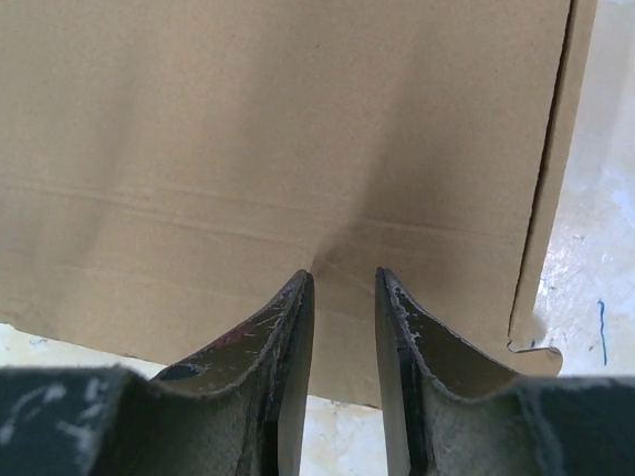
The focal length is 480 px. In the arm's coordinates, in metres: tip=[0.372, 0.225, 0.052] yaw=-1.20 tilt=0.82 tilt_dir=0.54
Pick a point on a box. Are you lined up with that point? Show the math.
Box: at (261, 111)
Where the gripper would land if lowered vertically: (353, 270)
Error right in the picture: about -0.031 m
Error up in the picture: about 0.054 m
Picture right, in the arm's axes = (cos(yaw), sin(yaw)) = (cos(-1.20), sin(-1.20)) = (0.362, -0.932)
Picture up, in the arm's axes = (-sin(yaw), cos(yaw)) = (0.932, 0.362)
Move = error right * picture right + error up * picture up = -0.031 * (0.362, -0.932) + 0.054 * (0.932, 0.362) = (0.039, 0.048) m
New position = tip + move = (0.372, 0.225) + (0.039, 0.048) = (0.411, 0.273) m
Length of the move = sqrt(0.039^2 + 0.048^2) = 0.062 m
Lined up (within 0.02 m)? 0.062 >= 0.02, so no
